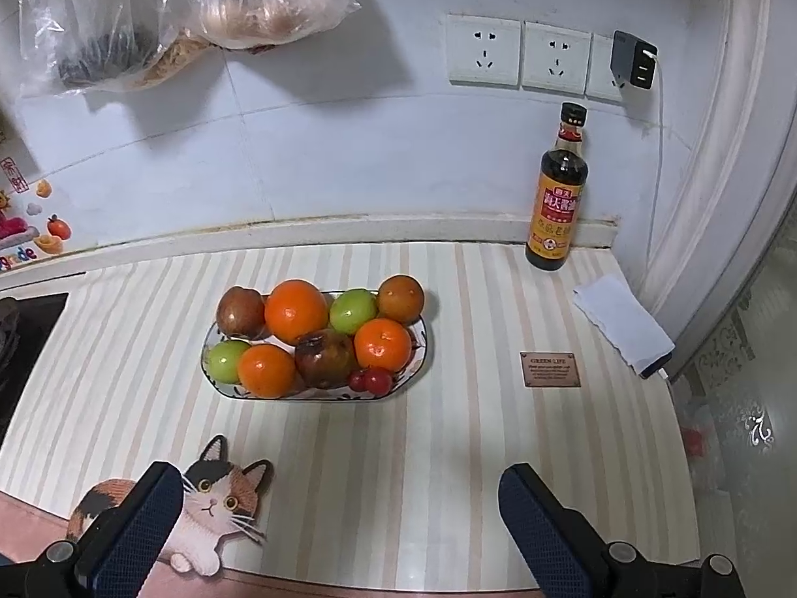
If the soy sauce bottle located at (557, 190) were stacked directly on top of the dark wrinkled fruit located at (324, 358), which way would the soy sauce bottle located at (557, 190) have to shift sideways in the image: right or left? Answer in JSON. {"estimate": "left"}
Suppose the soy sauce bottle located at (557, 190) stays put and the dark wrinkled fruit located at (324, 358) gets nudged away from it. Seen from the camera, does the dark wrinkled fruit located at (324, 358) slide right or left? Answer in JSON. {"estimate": "left"}
